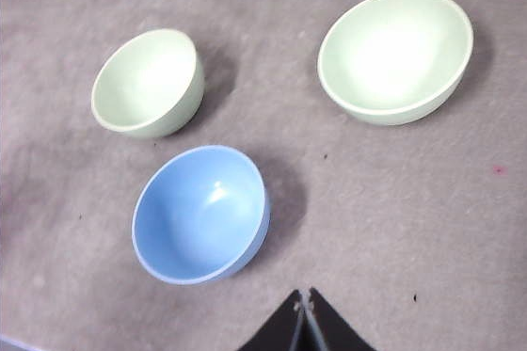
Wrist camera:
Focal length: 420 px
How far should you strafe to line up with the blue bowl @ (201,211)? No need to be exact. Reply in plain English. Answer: 4 inches left, more or less.
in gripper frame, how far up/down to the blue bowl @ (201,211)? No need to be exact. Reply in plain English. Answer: The gripper should go 3 inches down.
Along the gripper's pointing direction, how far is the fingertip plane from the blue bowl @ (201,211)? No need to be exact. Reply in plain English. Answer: Approx. 12 inches.
